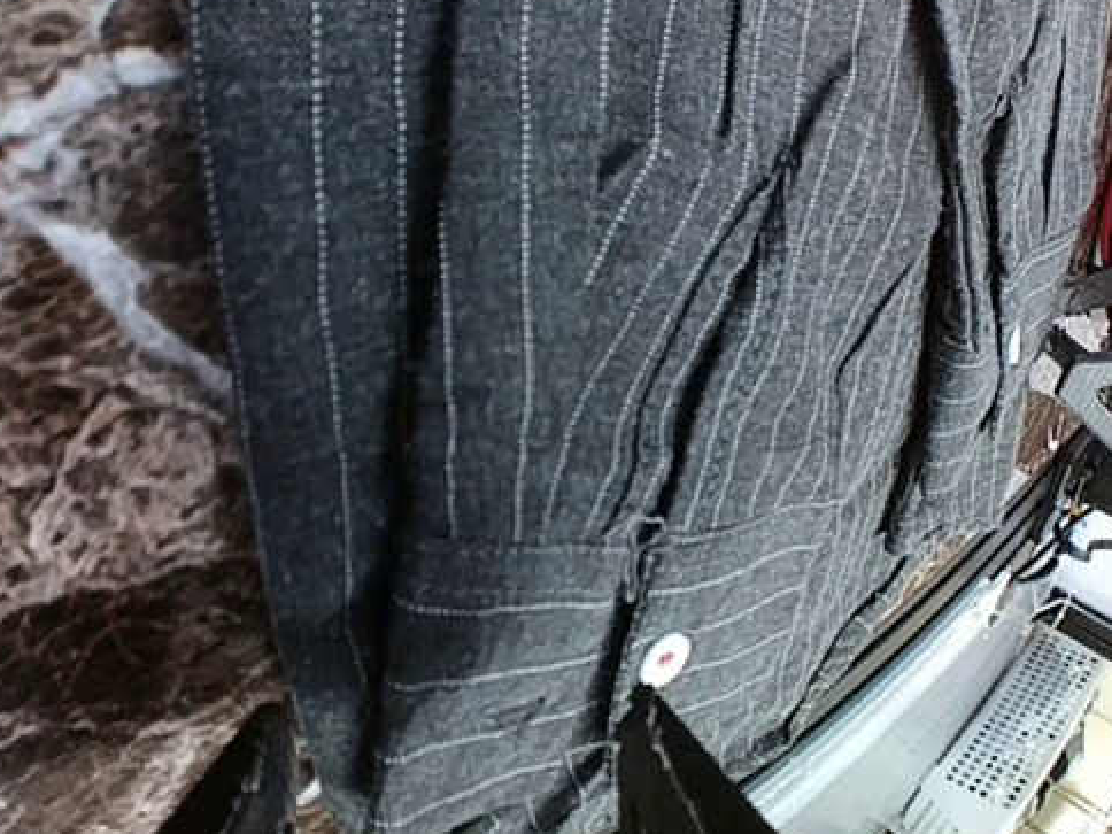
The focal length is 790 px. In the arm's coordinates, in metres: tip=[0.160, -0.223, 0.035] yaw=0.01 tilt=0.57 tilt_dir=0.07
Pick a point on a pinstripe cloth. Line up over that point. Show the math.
Pinstripe cloth: at (649, 97)
Going straight down, the gripper lands at: (425, 694)
Error right in the picture ≈ 0.039 m
Error up in the picture ≈ 0.075 m
Picture right, in the arm's axes = (cos(yaw), sin(yaw)) = (cos(0.01), sin(0.01)) = (1.000, 0.010)
Picture up, in the arm's axes = (-sin(yaw), cos(yaw)) = (-0.010, 1.000)
Move = error right * picture right + error up * picture up = 0.039 * (1.000, 0.010) + 0.075 * (-0.010, 1.000) = (0.038, 0.075) m
Target = tip + move = (0.160, -0.223) + (0.038, 0.075) = (0.198, -0.148) m
Distance to move = sqrt(0.038^2 + 0.075^2) = 0.084 m
Lined up before moving (within 0.02 m)? 0.084 >= 0.02, so no
